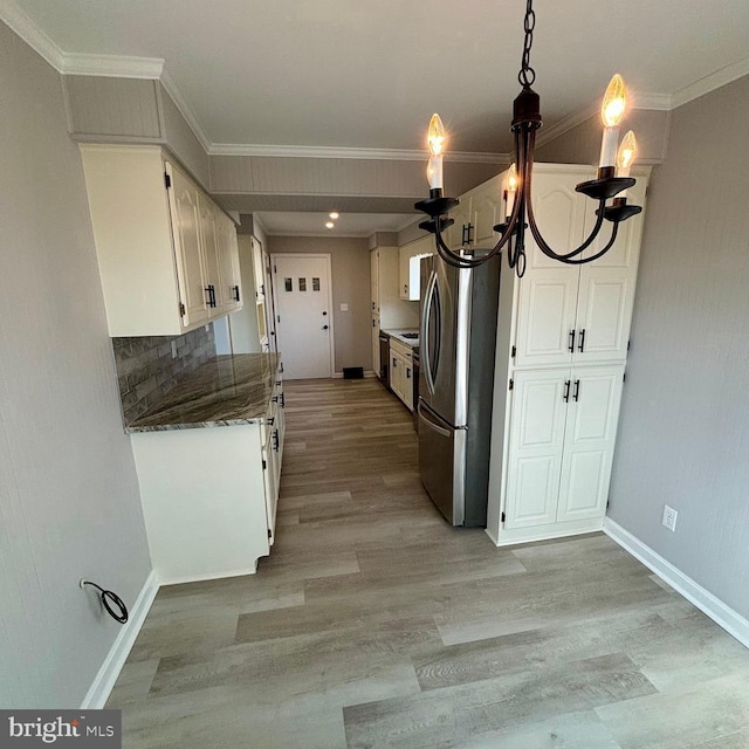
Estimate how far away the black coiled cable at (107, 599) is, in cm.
163.4
